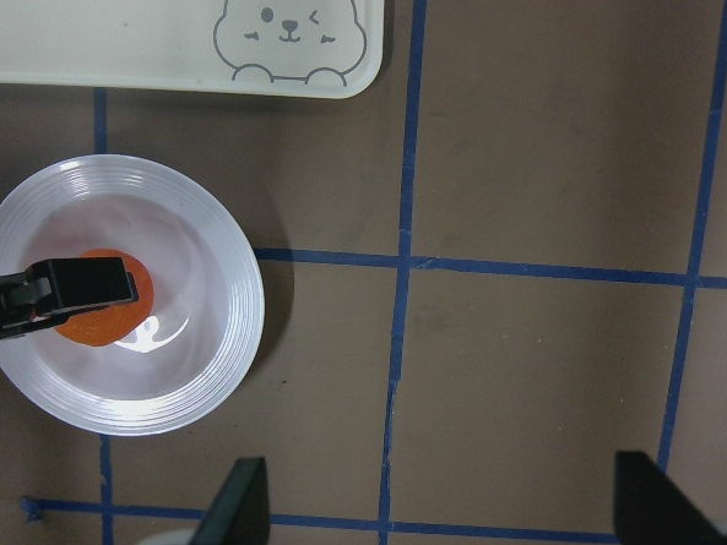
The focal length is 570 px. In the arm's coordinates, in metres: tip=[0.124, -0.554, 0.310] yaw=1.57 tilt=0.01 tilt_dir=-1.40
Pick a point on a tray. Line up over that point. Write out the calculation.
Tray: pixel (296, 32)
Where the gripper would land: (415, 296)
Offset right in the image ≈ -0.089 m
Offset up in the image ≈ 0.208 m
Image right, in the arm's axes = (cos(yaw), sin(yaw)) = (cos(1.57), sin(1.57)) = (0.001, 1.000)
Image up, in the arm's axes = (-sin(yaw), cos(yaw)) = (-1.000, 0.001)
Move = offset right × image right + offset up × image up = -0.089 × (0.001, 1.000) + 0.208 × (-1.000, 0.001) = (-0.208, -0.089) m
New position = tip + move = (0.124, -0.554) + (-0.208, -0.089) = (-0.084, -0.643) m
Distance to move = √((-0.208)² + (-0.089)²) = 0.226 m
Lined up before moving (within 0.02 m)? 0.226 ≥ 0.02, so no
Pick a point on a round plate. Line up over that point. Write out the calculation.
Round plate: pixel (159, 379)
Where the gripper would land: (415, 296)
Offset right in the image ≈ -0.211 m
Offset up in the image ≈ -0.065 m
Image right, in the arm's axes = (cos(yaw), sin(yaw)) = (cos(1.57), sin(1.57)) = (0.001, 1.000)
Image up, in the arm's axes = (-sin(yaw), cos(yaw)) = (-1.000, 0.001)
Move = offset right × image right + offset up × image up = -0.211 × (0.001, 1.000) + (-0.065) × (-1.000, 0.001) = (0.065, -0.211) m
New position = tip + move = (0.124, -0.554) + (0.065, -0.211) = (0.189, -0.765) m
Distance to move = √(0.065² + (-0.211)²) = 0.221 m
Lined up before moving (within 0.02 m)? 0.221 ≥ 0.02, so no
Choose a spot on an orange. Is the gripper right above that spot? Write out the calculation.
Orange: pixel (96, 328)
Where the gripper would land: (415, 296)
Offset right in the image ≈ -0.230 m
Offset up in the image ≈ -0.010 m
Image right, in the arm's axes = (cos(yaw), sin(yaw)) = (cos(1.57), sin(1.57)) = (0.001, 1.000)
Image up, in the arm's axes = (-sin(yaw), cos(yaw)) = (-1.000, 0.001)
Move = offset right × image right + offset up × image up = -0.230 × (0.001, 1.000) + (-0.010) × (-1.000, 0.001) = (0.010, -0.230) m
New position = tip + move = (0.124, -0.554) + (0.010, -0.230) = (0.134, -0.784) m
Distance to move = √(0.010² + (-0.230)²) = 0.230 m
Lined up (within 0.02 m)? 0.230 ≥ 0.02, so no
